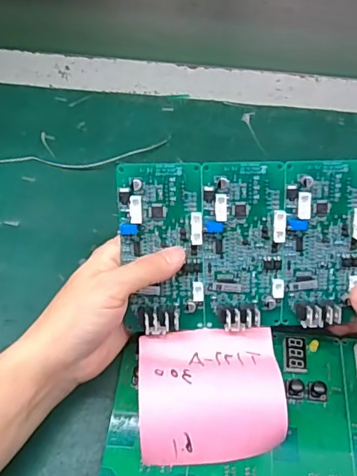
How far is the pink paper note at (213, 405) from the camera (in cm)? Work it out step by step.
Edge pixels: (138, 398), (286, 399)
Physical size ≈ 9.1 cm
Size in the image = √((286 − 138)² + (399 − 398)²) = 148 px
Focal length ≈ 470 px
Distance from the camera = focal length × physical size / size in the image = 470 × 9.1 / 148 = 28.9 cm
